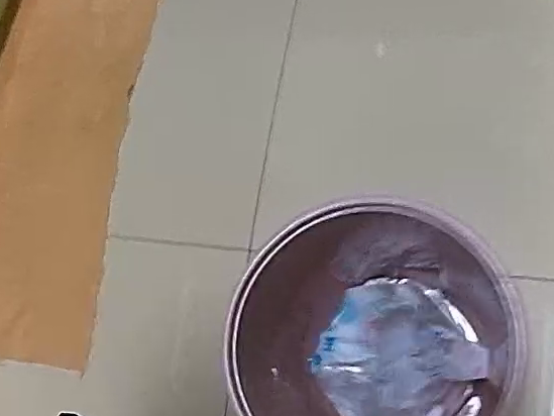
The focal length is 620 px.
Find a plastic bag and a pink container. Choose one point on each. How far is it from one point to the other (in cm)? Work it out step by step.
Plastic bag: pixel (397, 359), depth: about 54.0 cm
Pink container: pixel (291, 291), depth: about 50.8 cm
Gap in the image plane: about 10.9 cm
Depth gap = 54.0 - 50.8 = 3.2 cm
Straight-line distance = sqrt(gap in the image plane^2 + depth gap^2) = sqrt(10.9^2 + 3.2^2) = 11.4 cm
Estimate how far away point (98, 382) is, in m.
0.66
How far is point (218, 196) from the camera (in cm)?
68.6
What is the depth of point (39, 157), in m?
0.74
